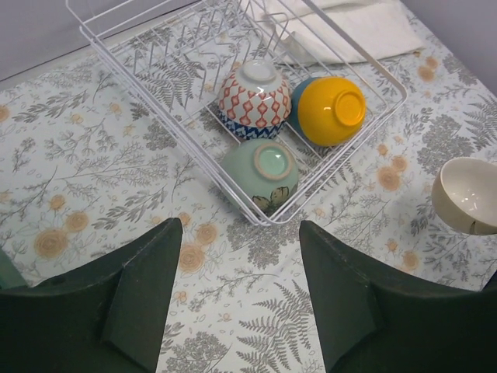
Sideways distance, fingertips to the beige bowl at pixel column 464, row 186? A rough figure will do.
About 33 cm to the right.

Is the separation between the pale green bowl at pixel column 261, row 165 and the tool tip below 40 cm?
Yes.

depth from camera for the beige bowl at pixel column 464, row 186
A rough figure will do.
45 cm, roughly.

